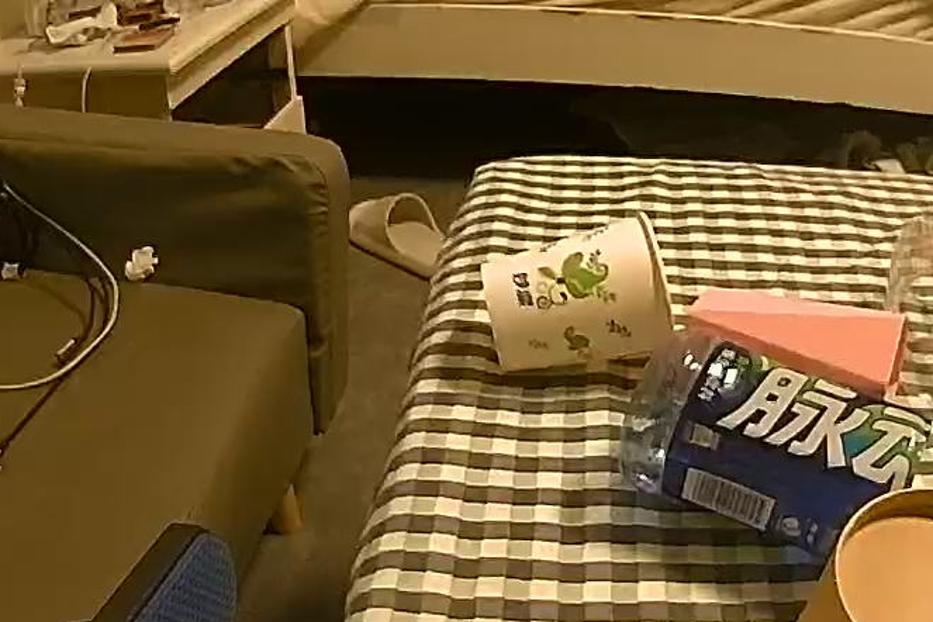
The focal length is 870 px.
<question>Compute the depth of the white paper cup at 586,299 in camera coordinates. I need it in cm.</question>
<answer>38.3 centimetres.</answer>
<question>I'm curious how wide the white paper cup at 586,299 is. I need it in cm.</question>
<answer>7.9 centimetres.</answer>
